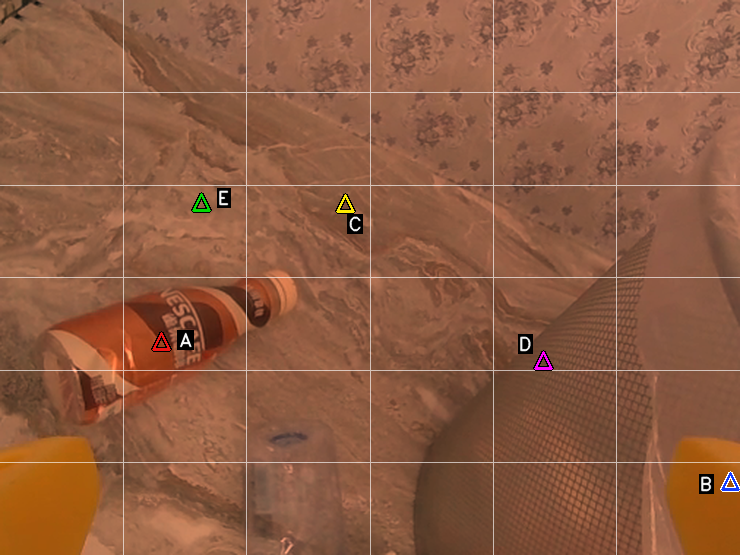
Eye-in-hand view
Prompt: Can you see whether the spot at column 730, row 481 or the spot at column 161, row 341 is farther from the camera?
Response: The spot at column 161, row 341

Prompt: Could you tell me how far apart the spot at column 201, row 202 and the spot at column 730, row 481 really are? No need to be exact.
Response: 43 cm

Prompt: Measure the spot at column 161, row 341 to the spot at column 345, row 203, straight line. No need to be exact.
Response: 24 cm

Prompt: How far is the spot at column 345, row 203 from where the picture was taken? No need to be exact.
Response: 52 cm

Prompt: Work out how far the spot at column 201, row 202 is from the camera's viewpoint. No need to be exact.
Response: 46 cm

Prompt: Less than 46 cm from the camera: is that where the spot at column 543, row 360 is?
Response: Yes

